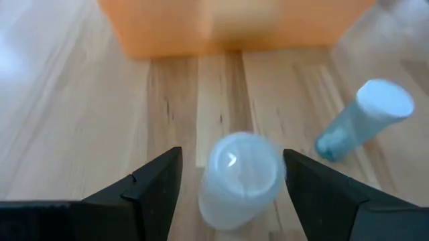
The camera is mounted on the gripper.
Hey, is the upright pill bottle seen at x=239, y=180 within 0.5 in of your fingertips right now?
No.
